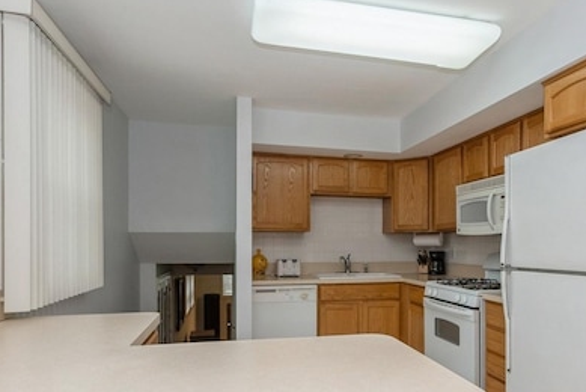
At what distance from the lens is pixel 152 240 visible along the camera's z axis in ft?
15.1

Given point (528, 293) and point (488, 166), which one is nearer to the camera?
point (528, 293)

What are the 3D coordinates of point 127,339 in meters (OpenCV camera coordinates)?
(-0.53, 0.47, 1.49)

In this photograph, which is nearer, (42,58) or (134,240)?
(42,58)

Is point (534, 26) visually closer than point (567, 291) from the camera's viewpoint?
No

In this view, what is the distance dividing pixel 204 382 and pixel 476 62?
2636 millimetres

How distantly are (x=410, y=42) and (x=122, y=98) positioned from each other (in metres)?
2.50

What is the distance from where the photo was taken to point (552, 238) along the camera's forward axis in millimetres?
1901

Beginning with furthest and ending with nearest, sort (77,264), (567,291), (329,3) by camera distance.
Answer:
(77,264), (329,3), (567,291)

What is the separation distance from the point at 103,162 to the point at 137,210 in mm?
1097

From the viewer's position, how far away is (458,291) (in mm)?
3044

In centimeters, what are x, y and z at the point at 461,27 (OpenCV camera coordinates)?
(82, -81, 221)

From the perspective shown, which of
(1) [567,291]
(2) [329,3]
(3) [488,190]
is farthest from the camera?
(3) [488,190]

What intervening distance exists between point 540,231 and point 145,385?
1771mm

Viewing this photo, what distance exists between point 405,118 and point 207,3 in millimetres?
2300

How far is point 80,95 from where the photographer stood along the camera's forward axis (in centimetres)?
279

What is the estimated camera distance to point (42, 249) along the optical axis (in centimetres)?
210

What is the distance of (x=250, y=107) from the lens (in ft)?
12.1

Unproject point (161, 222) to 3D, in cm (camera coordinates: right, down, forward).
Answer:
(-126, 27, 456)

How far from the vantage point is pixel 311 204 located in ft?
15.1

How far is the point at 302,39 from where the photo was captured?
2.27 meters

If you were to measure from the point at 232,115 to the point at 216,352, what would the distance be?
3157 mm

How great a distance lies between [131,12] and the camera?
2.43 m
